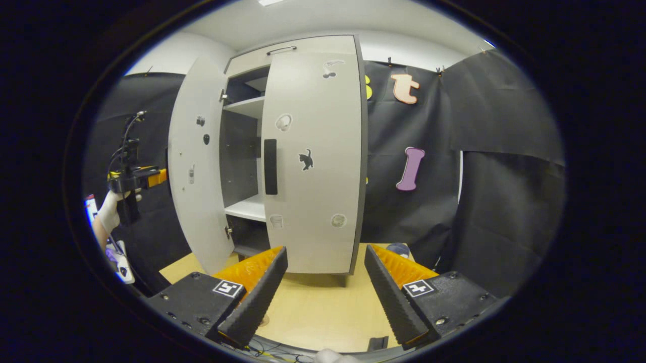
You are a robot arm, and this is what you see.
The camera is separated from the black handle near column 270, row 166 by 37 centimetres.
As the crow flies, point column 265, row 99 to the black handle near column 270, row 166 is 21 centimetres.
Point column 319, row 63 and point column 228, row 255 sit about 83 centimetres from each other.
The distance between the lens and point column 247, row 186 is 67 centimetres.
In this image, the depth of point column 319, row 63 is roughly 33 centimetres.
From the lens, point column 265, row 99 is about 36 centimetres away.
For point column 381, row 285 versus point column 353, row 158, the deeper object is point column 353, row 158.
